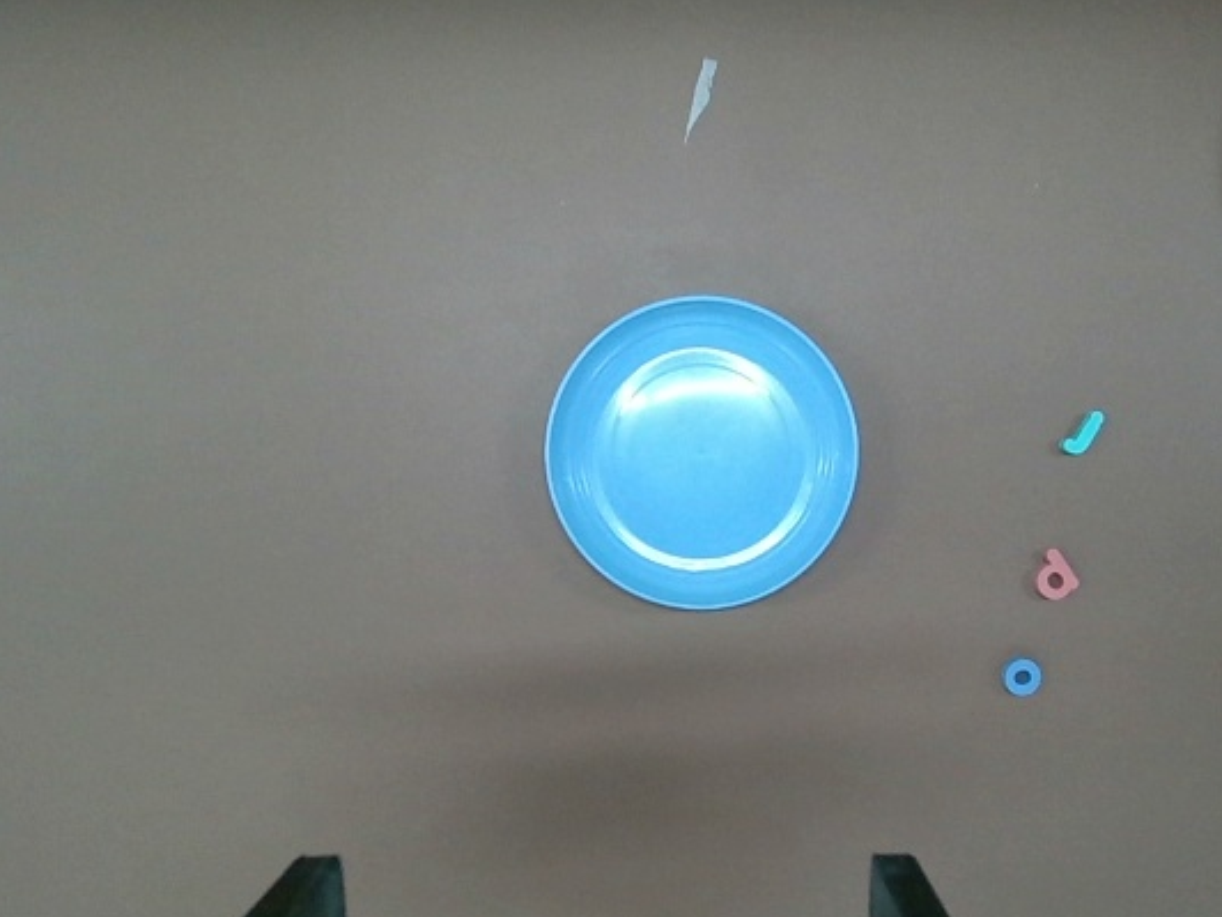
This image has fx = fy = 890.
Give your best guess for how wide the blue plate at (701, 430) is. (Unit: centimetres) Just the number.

19.7

